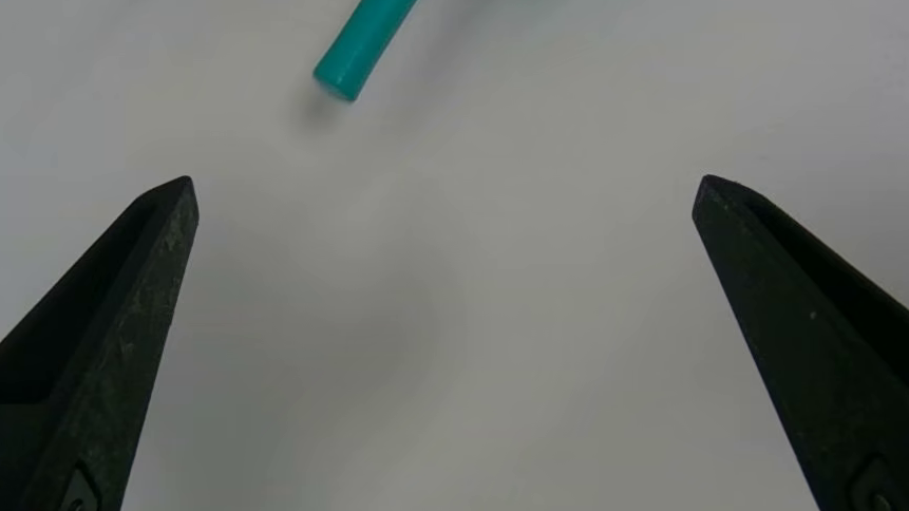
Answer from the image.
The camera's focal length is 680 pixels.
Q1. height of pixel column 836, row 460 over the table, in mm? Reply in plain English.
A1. It's 213mm up.

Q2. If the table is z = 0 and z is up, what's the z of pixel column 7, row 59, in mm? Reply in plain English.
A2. Its height is 0mm.

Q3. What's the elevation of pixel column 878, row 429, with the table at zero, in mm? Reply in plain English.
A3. Its height is 220mm.

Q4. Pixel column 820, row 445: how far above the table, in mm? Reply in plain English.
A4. Its height is 210mm.

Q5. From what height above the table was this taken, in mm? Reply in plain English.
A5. It's 312mm up.

